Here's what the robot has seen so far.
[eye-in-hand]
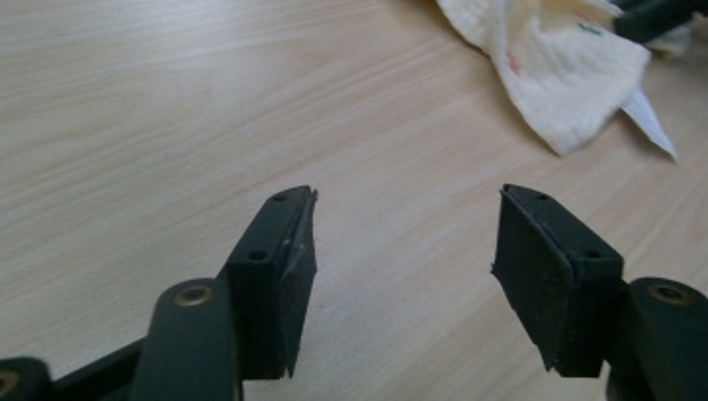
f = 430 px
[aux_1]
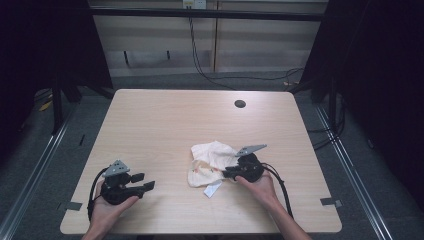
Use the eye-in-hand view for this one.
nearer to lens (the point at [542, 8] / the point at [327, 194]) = point at [327, 194]
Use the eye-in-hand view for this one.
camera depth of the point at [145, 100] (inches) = 6.9
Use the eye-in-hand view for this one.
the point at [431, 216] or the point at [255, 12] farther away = point at [255, 12]
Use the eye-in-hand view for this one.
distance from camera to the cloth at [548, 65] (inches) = 9.2
